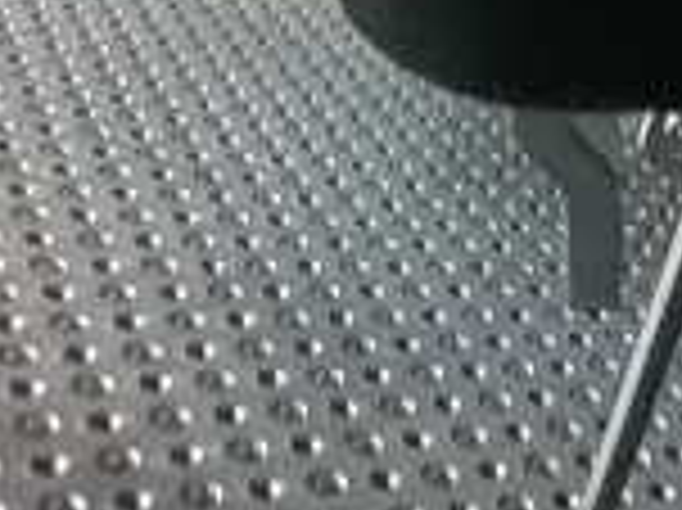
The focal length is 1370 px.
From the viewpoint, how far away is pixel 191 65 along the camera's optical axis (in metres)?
0.530

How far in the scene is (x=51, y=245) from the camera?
1.279 ft

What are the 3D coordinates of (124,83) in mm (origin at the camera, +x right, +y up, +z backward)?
(-74, 60, -501)

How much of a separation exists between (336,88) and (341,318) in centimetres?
17.4

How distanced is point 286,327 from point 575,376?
3.18 inches

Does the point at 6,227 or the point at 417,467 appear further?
the point at 6,227

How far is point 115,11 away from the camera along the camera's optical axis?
0.562 meters

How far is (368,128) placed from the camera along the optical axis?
51.3 cm

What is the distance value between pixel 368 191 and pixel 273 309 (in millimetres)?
92

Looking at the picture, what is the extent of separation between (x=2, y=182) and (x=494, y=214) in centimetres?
15.5

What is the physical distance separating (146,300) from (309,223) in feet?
0.243

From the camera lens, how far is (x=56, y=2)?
55.6cm

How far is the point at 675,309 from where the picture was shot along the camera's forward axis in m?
0.262

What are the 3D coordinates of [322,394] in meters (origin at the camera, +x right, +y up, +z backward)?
(-0.004, -0.035, -0.350)

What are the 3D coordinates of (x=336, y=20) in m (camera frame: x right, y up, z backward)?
(-0.002, 0.104, -0.615)

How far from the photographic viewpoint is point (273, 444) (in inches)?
12.85

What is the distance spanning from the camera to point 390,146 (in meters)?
0.500

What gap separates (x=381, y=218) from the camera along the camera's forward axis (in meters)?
0.447

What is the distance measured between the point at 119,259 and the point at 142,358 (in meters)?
0.044
